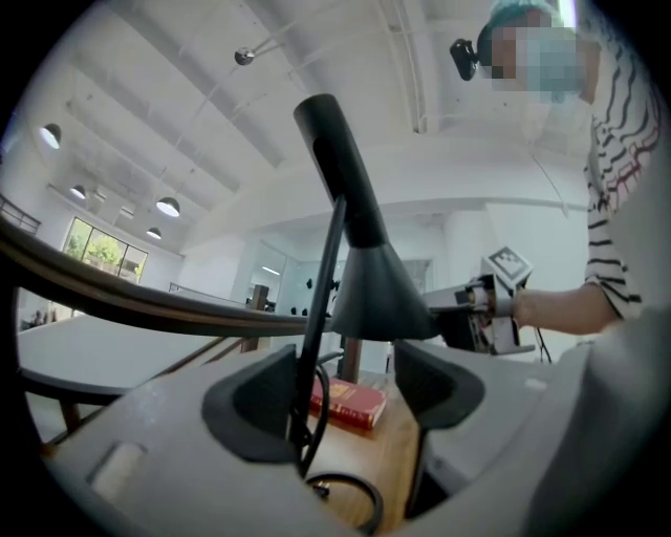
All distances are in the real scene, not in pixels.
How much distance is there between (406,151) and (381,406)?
255.1 cm

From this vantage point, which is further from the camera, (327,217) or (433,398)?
(327,217)

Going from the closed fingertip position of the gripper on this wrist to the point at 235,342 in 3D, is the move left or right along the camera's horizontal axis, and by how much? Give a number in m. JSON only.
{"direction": "left", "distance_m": 1.271}

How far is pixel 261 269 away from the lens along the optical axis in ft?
11.890

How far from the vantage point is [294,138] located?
2.323 meters

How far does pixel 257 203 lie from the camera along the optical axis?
108.25 inches

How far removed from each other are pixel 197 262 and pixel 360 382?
4.873m

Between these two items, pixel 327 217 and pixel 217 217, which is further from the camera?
pixel 217 217

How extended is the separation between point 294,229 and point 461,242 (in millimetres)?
2691

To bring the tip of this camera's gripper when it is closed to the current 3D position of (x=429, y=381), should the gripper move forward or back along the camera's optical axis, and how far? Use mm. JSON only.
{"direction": "back", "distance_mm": 55}

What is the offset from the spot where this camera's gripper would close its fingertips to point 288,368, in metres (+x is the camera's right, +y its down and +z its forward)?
(-0.037, 0.002, -0.035)

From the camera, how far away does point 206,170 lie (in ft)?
8.462

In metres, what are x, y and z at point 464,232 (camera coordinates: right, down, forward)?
(1.855, -0.510, 2.013)

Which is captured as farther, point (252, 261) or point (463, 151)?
point (252, 261)

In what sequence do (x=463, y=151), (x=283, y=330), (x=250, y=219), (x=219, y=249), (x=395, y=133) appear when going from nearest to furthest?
(x=283, y=330) < (x=463, y=151) < (x=395, y=133) < (x=250, y=219) < (x=219, y=249)

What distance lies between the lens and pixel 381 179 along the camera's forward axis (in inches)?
69.30

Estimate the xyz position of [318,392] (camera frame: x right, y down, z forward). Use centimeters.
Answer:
(-7.9, 42.6, 44.5)

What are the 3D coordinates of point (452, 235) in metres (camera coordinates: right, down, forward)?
(2.149, -0.596, 2.693)

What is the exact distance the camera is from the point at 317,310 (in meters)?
0.097

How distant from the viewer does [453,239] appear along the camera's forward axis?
262.4 centimetres

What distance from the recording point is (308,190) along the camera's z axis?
2.244 meters

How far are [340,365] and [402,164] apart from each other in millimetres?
2272

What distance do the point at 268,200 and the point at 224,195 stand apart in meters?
2.109

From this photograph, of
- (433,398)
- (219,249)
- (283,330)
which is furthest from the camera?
(219,249)

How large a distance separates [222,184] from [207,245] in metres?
1.677

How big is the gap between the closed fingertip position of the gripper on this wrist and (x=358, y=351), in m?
1.386

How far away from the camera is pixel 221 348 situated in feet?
4.584
